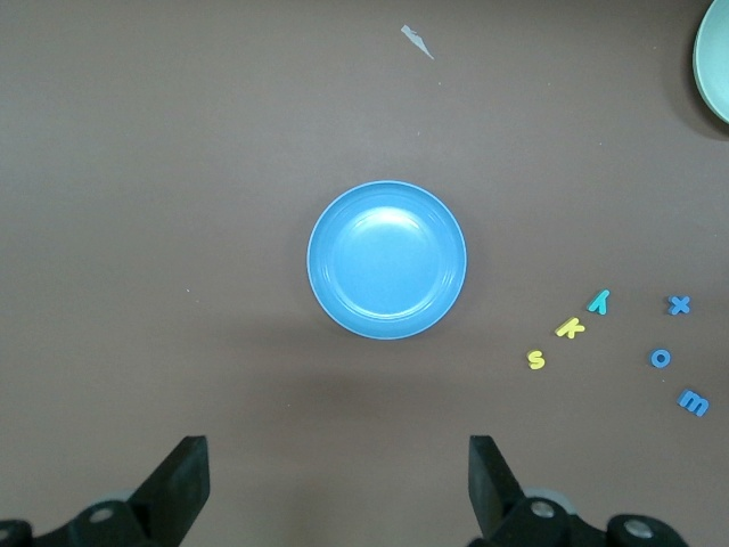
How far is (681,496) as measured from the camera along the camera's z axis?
60.8 cm

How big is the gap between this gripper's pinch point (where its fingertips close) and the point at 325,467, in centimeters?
48.3

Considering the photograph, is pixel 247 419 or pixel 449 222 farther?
pixel 247 419

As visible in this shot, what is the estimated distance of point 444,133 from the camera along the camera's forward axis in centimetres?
55.4

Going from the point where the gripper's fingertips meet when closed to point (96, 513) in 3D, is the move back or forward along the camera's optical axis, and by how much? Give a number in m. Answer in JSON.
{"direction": "back", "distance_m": 0.062}

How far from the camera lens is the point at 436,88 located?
54.8cm

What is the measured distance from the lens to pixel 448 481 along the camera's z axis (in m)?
0.605

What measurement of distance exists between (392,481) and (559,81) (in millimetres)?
567

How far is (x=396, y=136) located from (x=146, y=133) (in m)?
0.316

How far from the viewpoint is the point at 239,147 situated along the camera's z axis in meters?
0.555

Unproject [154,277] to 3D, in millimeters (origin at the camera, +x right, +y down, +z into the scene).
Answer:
(-279, -1, 574)

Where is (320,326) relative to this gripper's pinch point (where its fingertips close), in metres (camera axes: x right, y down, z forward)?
(-0.052, 0.001, 0.417)

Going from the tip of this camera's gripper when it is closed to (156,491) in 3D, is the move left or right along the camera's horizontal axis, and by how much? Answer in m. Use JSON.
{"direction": "left", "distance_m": 0.045}

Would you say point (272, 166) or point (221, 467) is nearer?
point (272, 166)

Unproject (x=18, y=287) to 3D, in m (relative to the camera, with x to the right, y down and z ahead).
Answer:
(-0.459, 0.012, 0.575)

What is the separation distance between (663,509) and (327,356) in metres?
0.516

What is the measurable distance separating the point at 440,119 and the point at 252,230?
277 mm

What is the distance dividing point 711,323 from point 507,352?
274 mm

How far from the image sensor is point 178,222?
1.857ft

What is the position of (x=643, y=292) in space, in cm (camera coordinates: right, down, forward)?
(36.2, 1.8, 57.7)

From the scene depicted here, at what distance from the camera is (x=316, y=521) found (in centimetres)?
61.2

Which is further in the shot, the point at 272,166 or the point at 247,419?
the point at 247,419

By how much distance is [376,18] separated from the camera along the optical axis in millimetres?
539

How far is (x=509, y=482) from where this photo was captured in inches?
4.59

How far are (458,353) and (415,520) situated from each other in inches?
9.61
